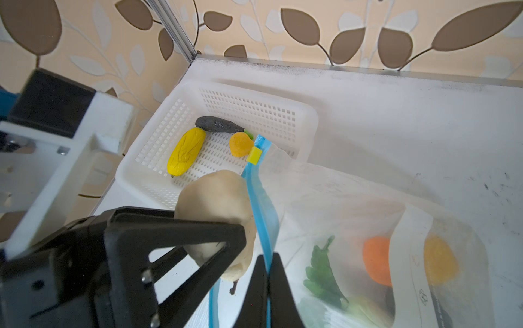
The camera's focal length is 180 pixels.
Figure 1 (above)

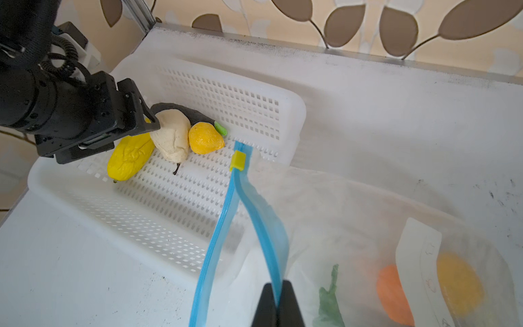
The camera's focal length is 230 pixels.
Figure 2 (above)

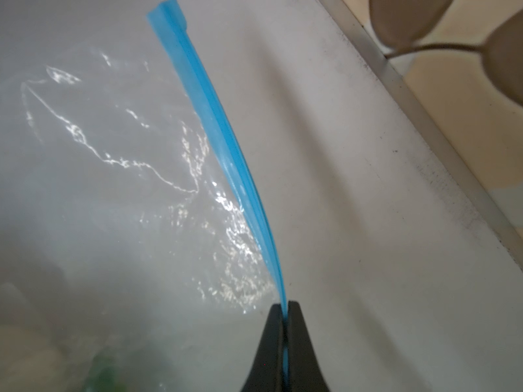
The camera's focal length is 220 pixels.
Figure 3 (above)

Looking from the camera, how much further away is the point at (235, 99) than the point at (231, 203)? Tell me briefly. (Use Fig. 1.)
About 27.4 centimeters.
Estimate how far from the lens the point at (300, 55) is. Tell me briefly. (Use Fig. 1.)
About 52.9 centimeters from the camera.
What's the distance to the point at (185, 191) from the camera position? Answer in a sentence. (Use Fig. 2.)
It's roughly 40.9 centimeters from the lens.
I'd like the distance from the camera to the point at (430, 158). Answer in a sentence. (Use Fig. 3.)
Its depth is about 16.8 centimeters.
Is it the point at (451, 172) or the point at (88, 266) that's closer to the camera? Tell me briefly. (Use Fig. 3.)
the point at (88, 266)
